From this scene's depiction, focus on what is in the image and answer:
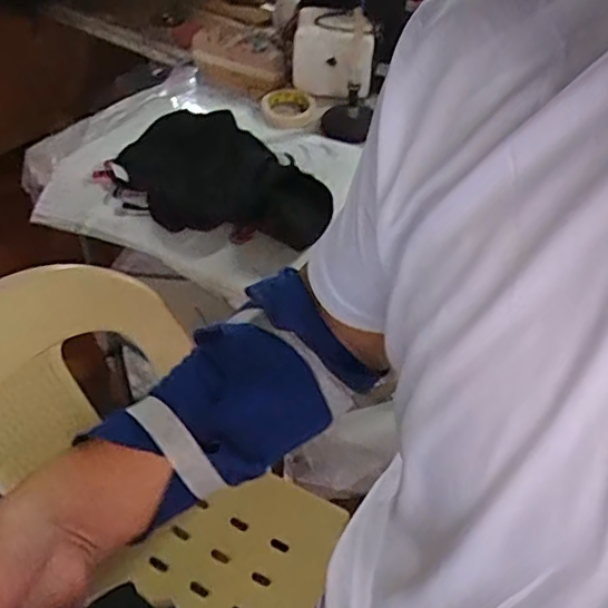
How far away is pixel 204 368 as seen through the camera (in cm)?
39.2

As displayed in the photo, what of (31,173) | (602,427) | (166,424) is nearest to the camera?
(602,427)

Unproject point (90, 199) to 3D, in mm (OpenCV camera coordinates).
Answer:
(-335, -164, 996)

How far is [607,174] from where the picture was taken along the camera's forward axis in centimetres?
19.2

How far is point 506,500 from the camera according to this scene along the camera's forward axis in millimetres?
229

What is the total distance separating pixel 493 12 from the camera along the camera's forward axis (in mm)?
239

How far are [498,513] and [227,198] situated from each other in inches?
30.59

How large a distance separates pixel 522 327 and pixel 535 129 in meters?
0.067

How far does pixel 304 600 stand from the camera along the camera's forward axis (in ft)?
2.896

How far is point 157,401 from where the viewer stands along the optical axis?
393mm

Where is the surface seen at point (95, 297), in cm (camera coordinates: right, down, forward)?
(-26.9, -0.8, 81.7)

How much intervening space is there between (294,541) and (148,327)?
381mm

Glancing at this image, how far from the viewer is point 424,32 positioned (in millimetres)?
258

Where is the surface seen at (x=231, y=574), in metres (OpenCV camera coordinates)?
(-0.106, 0.394, 0.924)

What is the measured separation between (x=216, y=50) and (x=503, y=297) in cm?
118.7

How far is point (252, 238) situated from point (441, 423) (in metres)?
0.693

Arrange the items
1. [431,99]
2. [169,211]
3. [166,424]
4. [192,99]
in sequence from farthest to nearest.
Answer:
[192,99] → [169,211] → [166,424] → [431,99]

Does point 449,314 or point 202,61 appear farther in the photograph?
point 202,61

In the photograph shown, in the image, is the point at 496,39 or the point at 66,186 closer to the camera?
the point at 496,39

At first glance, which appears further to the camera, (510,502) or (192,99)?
(192,99)

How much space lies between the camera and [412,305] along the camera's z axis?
272 millimetres

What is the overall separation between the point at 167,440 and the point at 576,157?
0.272 meters

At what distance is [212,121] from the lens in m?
1.028
